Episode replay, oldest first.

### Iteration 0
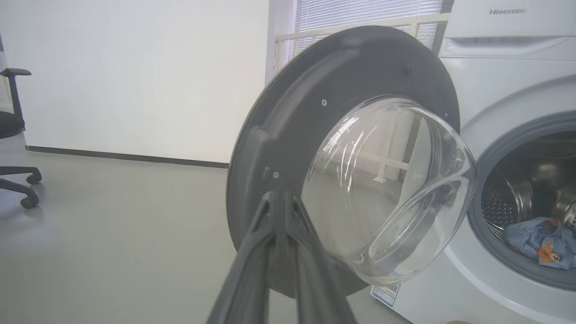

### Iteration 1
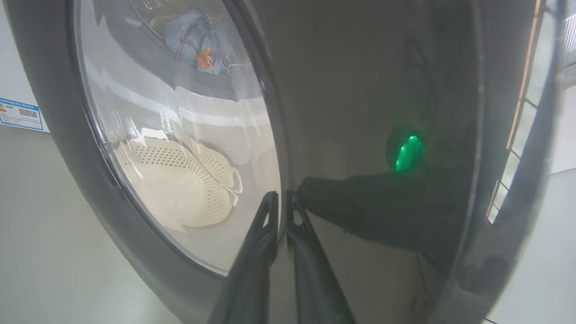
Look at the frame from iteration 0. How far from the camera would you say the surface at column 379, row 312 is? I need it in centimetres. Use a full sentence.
The surface at column 379, row 312 sits 67.9 cm from the camera.
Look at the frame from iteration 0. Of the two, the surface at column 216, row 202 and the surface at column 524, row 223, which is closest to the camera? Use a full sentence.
In the comparison between the surface at column 216, row 202 and the surface at column 524, row 223, the closer to the camera is the surface at column 524, row 223.
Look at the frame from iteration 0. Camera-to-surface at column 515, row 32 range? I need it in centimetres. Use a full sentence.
Seen from the camera, the surface at column 515, row 32 lies at a depth of 38.3 cm.
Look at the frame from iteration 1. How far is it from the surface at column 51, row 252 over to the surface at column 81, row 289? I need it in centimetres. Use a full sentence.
The segment joining the surface at column 51, row 252 and the surface at column 81, row 289 has a length of 10.2 cm.
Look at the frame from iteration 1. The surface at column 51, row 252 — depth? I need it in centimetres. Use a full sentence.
The estimated depth of the surface at column 51, row 252 from the camera is 43.7 cm.
